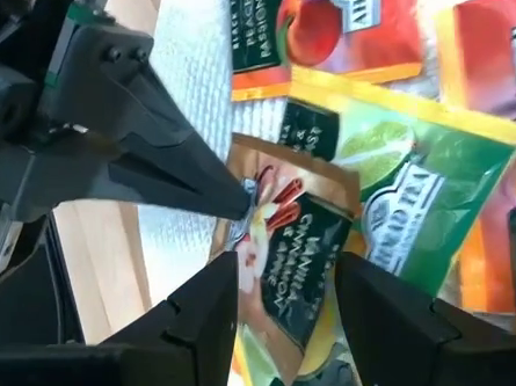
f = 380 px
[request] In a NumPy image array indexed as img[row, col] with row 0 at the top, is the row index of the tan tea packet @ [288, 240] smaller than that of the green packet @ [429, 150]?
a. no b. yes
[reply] a
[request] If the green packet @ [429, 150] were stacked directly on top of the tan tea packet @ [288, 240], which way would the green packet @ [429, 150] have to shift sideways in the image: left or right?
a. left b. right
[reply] a
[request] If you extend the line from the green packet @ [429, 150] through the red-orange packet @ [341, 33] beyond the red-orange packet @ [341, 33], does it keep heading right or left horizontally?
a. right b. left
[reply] b
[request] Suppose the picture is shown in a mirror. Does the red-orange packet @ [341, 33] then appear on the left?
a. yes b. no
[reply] a
